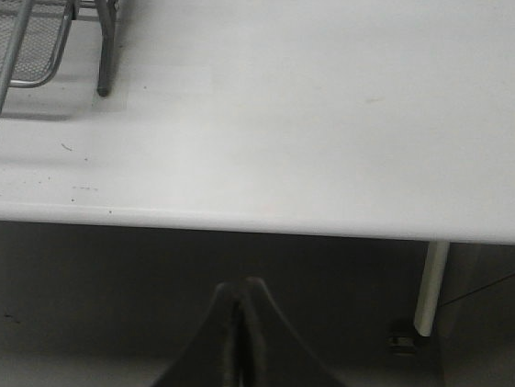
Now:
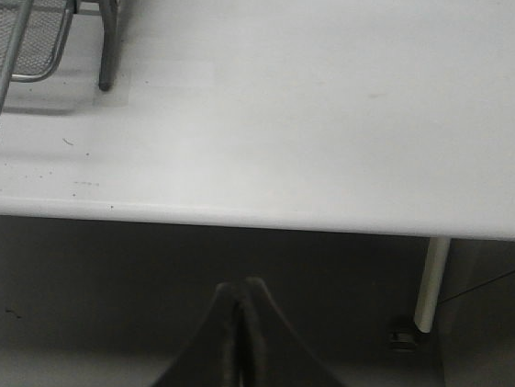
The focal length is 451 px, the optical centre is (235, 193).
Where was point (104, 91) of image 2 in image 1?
[102, 96]
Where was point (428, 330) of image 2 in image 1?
[428, 334]
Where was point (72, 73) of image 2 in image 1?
[70, 79]
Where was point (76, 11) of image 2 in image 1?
[75, 17]
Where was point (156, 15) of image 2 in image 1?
[154, 20]
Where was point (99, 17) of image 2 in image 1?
[98, 23]
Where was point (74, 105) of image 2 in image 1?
[73, 110]
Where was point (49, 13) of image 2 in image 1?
[47, 19]
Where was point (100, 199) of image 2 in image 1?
[99, 204]
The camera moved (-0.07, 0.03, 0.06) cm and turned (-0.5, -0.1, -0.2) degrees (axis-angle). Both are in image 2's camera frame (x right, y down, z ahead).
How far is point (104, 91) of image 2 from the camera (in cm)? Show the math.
Same point in image 1: (102, 96)
Lens distortion: small
Without the rotation = (102, 96) rotated by (0.5, 0.1, 0.2) degrees = (103, 91)
Parallax in x = 103 - 104 = -1 px, too small to triangulate
Estimated depth ~ 40.7 cm
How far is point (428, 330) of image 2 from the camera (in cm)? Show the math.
Same point in image 1: (428, 334)
Lens distortion: small
Without the rotation = (428, 334) rotated by (0.5, 0.1, 0.2) degrees = (428, 330)
Parallax in x = 428 - 428 = 0 px, too small to triangulate
Estimated depth ~ 99.1 cm
